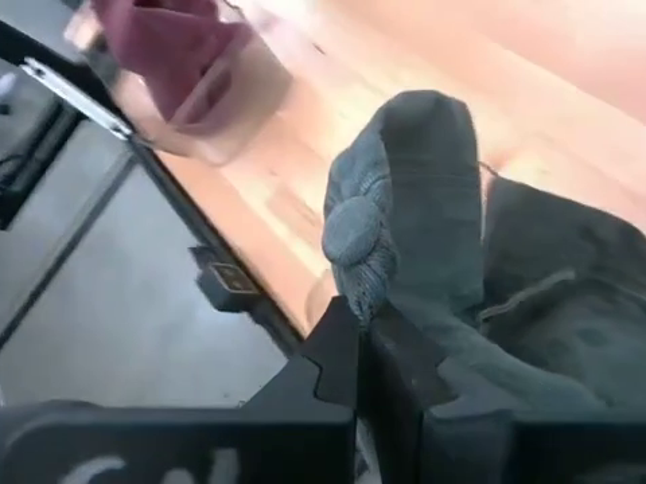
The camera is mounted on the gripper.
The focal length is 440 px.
The camera sees the point at column 510, row 402 at a depth of 0.057 metres.
Seen from the camera, of the point at column 194, row 374 and the point at column 43, row 332 the further one is the point at column 43, row 332.
Looking through the camera, the point at column 12, row 166 is about 0.735 metres away.
Looking through the camera, the point at column 133, row 239 is about 1.949 metres away.
The point at column 119, row 36 has a depth from the camera of 0.394 metres.
